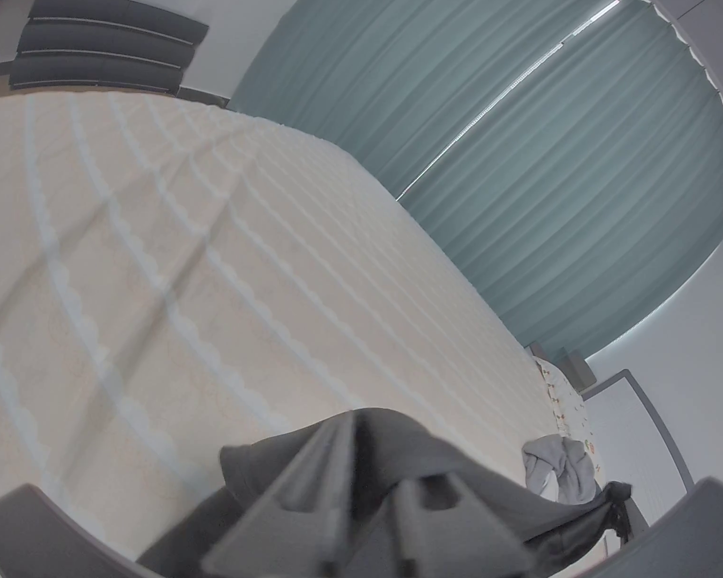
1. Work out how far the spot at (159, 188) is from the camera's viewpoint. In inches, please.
9.2
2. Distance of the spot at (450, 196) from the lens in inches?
52.3
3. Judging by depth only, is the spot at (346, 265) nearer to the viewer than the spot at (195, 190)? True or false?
False.
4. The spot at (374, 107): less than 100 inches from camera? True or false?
True.
